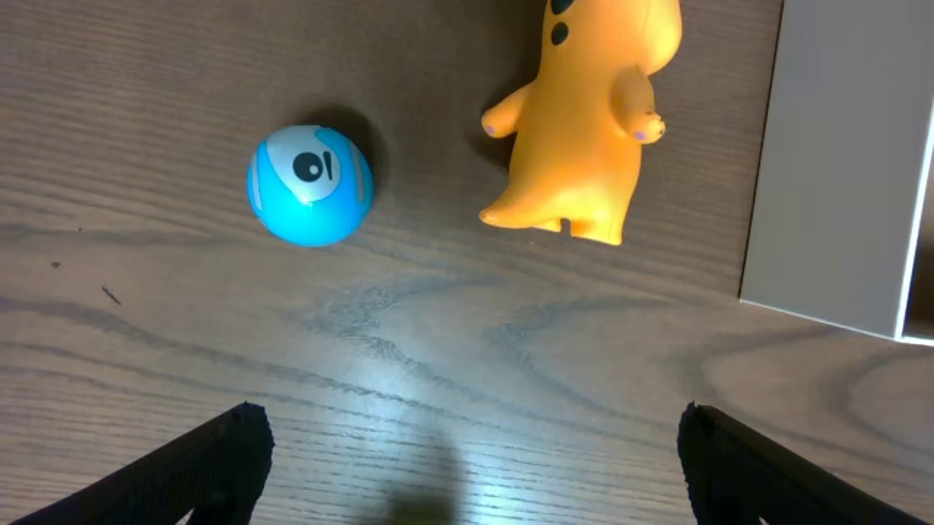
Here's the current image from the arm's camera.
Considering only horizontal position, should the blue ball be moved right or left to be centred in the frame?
right
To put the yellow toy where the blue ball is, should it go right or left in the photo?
left
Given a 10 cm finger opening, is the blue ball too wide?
No
